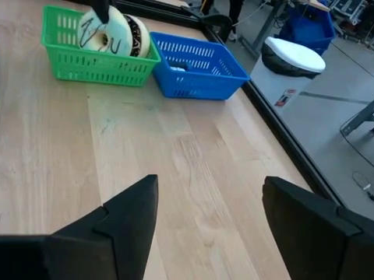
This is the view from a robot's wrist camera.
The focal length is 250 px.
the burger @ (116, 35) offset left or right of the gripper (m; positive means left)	0.105
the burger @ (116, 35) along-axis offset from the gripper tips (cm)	27.5
